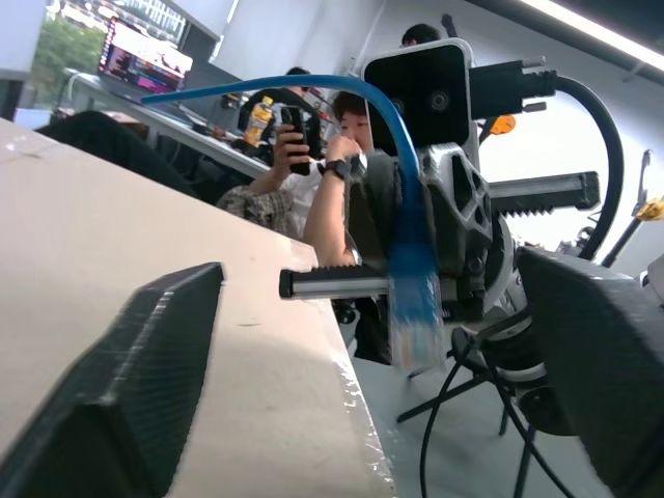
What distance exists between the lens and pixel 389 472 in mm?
281

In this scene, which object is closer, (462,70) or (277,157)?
(462,70)

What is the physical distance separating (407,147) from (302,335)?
1.048ft

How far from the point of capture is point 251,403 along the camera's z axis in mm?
280

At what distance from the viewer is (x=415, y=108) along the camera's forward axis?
174 millimetres

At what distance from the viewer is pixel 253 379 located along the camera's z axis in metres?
0.304

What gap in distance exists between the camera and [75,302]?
0.286 metres

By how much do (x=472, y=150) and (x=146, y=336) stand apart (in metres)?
0.147

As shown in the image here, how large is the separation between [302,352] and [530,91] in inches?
10.83

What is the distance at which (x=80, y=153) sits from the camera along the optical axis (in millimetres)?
585

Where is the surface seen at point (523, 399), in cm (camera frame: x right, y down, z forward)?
(14.3, 11.3, 30.7)

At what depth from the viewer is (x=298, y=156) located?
0.951m

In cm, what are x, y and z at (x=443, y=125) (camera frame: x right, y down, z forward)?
(4.6, -5.2, 17.0)

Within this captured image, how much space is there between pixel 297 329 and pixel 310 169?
2.062ft

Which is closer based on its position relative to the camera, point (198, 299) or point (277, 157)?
point (198, 299)

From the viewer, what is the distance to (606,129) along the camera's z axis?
16.1 cm

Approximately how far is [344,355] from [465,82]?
296 mm

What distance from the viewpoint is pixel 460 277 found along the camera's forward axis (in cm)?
11.0

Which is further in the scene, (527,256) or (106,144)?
(106,144)

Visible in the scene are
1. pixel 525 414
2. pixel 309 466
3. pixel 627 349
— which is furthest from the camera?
pixel 525 414

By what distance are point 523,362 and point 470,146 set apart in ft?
0.609

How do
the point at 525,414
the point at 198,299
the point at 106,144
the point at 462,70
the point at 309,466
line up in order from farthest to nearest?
the point at 106,144 → the point at 525,414 → the point at 309,466 → the point at 462,70 → the point at 198,299

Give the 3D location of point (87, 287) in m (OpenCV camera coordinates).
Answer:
(-0.186, 0.029, 0.308)
